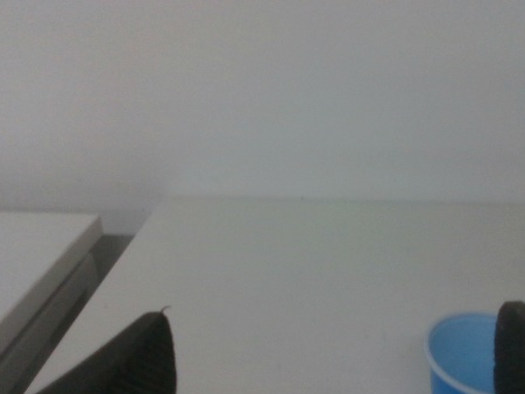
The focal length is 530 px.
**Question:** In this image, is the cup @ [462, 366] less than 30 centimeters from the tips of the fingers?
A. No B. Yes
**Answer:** B

